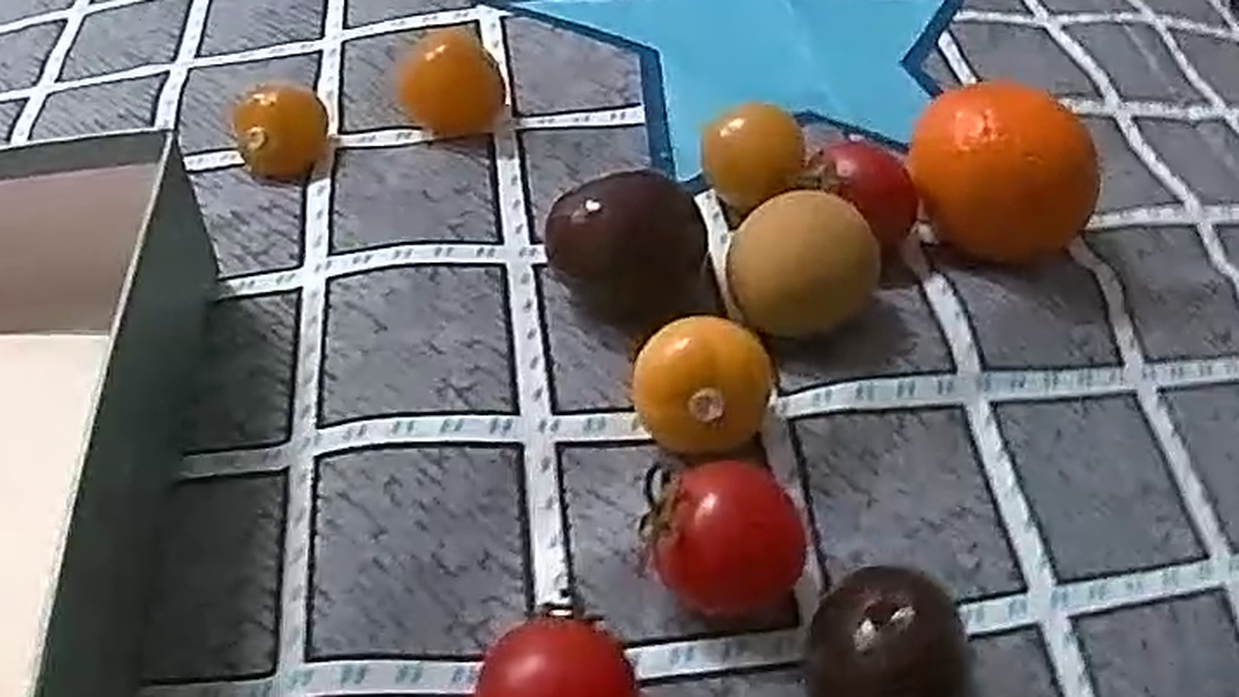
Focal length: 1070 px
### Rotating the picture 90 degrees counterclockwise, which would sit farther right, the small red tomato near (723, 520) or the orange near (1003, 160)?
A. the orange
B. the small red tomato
B

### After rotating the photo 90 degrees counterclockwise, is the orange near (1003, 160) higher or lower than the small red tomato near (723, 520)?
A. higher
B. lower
A

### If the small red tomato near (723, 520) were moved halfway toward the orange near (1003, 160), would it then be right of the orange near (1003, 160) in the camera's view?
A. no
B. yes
A

